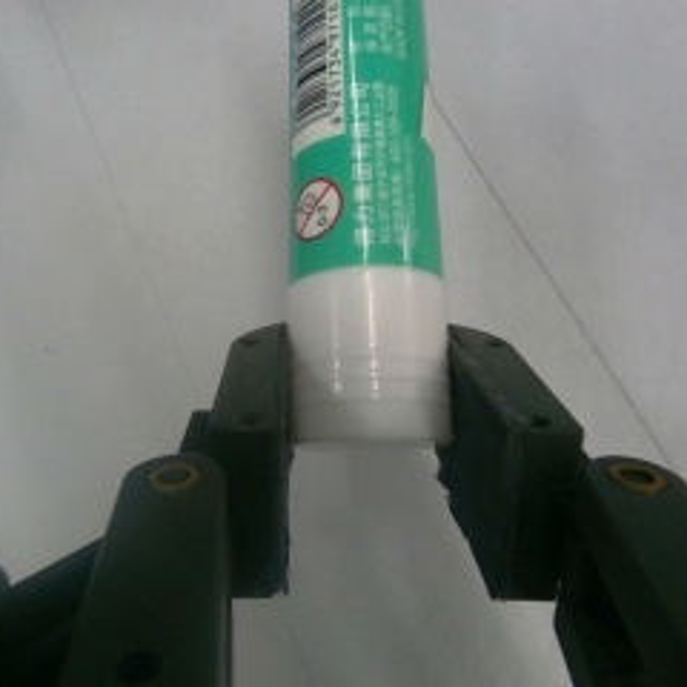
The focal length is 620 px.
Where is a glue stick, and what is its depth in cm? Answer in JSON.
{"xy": [364, 293], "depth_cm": 8.6}
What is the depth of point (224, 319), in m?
0.166
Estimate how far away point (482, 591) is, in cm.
13.7
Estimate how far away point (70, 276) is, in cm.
17.8
